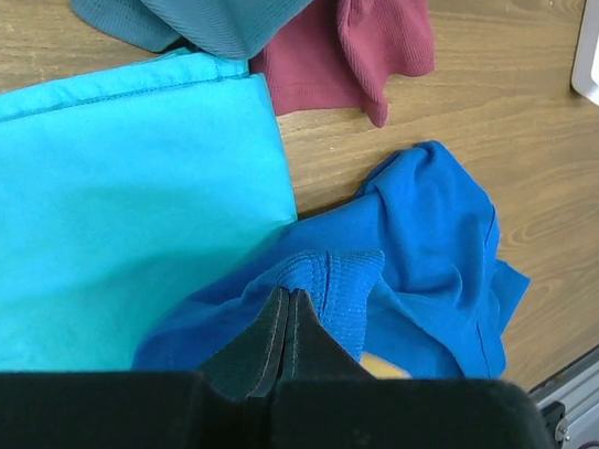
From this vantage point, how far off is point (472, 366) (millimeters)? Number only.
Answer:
296
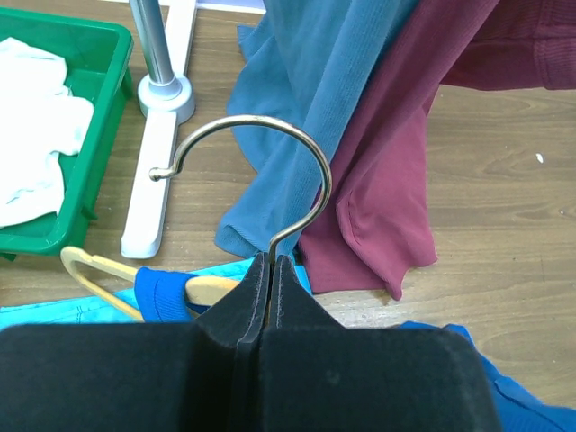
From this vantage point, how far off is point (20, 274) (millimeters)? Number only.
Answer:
313
